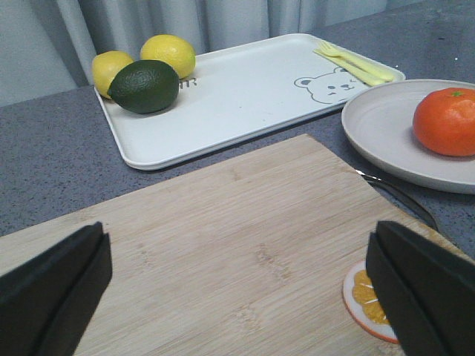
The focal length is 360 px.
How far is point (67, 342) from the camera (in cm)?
7.8
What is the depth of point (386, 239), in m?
0.09
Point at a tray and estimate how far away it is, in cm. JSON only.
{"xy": [248, 90], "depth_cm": 50.7}
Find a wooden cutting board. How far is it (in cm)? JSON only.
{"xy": [234, 251], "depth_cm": 26.6}
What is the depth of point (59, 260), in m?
0.07
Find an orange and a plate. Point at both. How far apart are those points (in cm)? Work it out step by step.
Orange: at (444, 115), depth ≈ 32.6 cm
Plate: at (376, 118), depth ≈ 41.2 cm
Gap in the image plane ≈ 2.8 cm
Depth gap = 41.2 - 32.6 = 8.6 cm
Distance = √(gap in the image plane² + depth gap²) = √(2.8² + 8.6²) = 9.0 cm
